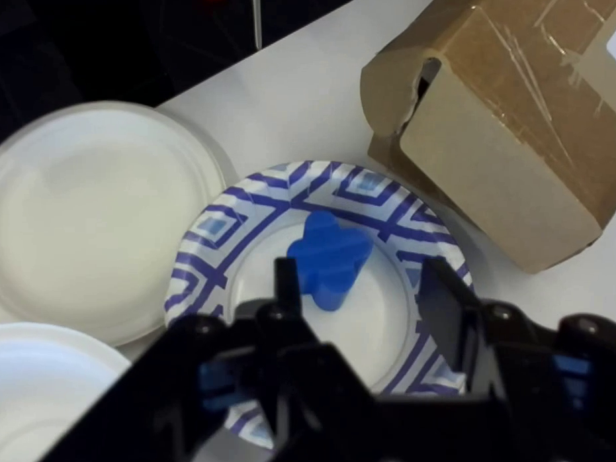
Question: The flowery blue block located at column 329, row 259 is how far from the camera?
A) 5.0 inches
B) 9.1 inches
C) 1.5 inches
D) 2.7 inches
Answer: B)

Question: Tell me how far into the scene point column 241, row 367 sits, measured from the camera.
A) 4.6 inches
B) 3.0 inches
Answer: A)

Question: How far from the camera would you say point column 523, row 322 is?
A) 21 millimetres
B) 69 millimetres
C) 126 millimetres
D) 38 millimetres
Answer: C)

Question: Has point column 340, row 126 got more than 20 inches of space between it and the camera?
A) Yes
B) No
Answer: B)

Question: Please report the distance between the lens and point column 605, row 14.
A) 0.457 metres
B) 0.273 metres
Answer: B)

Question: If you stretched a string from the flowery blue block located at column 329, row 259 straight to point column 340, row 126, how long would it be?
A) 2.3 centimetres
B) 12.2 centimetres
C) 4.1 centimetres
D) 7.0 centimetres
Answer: B)

